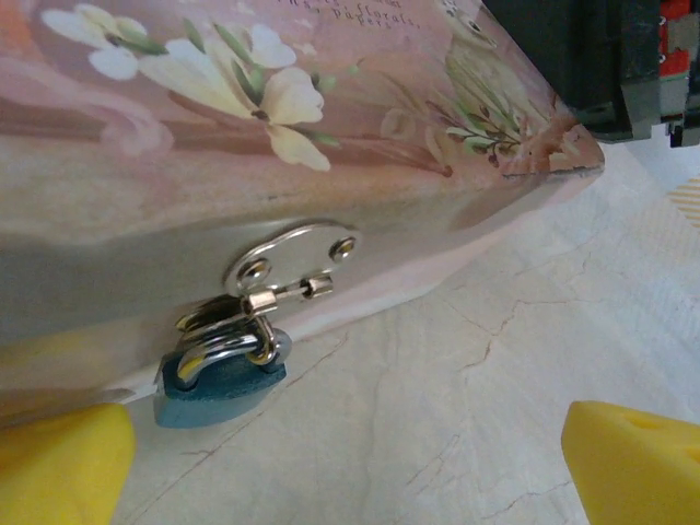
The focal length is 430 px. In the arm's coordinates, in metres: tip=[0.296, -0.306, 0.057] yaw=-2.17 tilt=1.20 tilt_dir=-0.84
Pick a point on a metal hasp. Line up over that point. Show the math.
Metal hasp: pixel (287, 249)
Spot straight below the gripper: (275, 465)
Offset right in the image ≈ -0.032 m (measured parallel to the ground, though from here the point appears right of the landing spot)
Offset up in the image ≈ 0.010 m
Image right, in the arm's axes = (cos(yaw), sin(yaw)) = (cos(-2.17), sin(-2.17)) = (-0.564, -0.826)
Image up, in the arm's axes = (-sin(yaw), cos(yaw)) = (0.826, -0.564)
Move = offset right · image right + offset up · image up = -0.032 · (-0.564, -0.826) + 0.010 · (0.826, -0.564) = (0.026, 0.021) m
Target = tip + move = (0.296, -0.306) + (0.026, 0.021) = (0.322, -0.285) m
Distance to move = √(0.026² + 0.021²) = 0.033 m
Lined up already (within 0.02 m)? 0.033 ≥ 0.02, so no
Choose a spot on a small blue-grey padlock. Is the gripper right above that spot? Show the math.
Small blue-grey padlock: pixel (219, 385)
Spot straight below the gripper: (275, 465)
Offset right in the image ≈ -0.029 m
Offset up in the image ≈ 0.005 m
Image right, in the arm's axes = (cos(yaw), sin(yaw)) = (cos(-2.17), sin(-2.17)) = (-0.564, -0.826)
Image up, in the arm's axes = (-sin(yaw), cos(yaw)) = (0.826, -0.564)
Move = offset right · image right + offset up · image up = -0.029 · (-0.564, -0.826) + 0.005 · (0.826, -0.564) = (0.020, 0.021) m
Target = tip + move = (0.296, -0.306) + (0.020, 0.021) = (0.316, -0.285) m
Distance to move = √(0.020² + 0.021²) = 0.029 m
Lined up (within 0.02 m)? 0.029 ≥ 0.02, so no
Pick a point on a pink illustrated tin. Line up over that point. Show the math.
Pink illustrated tin: pixel (273, 131)
Spot straight below the gripper: (275, 465)
Offset right in the image ≈ -0.040 m
Offset up in the image ≈ 0.021 m
Image right, in the arm's axes = (cos(yaw), sin(yaw)) = (cos(-2.17), sin(-2.17)) = (-0.564, -0.826)
Image up, in the arm's axes = (-sin(yaw), cos(yaw)) = (0.826, -0.564)
Move = offset right · image right + offset up · image up = -0.040 · (-0.564, -0.826) + 0.021 · (0.826, -0.564) = (0.040, 0.021) m
Target = tip + move = (0.296, -0.306) + (0.040, 0.021) = (0.336, -0.285) m
Distance to move = √(0.040² + 0.021²) = 0.045 m
Lined up already (within 0.02 m)? 0.045 ≥ 0.02, so no
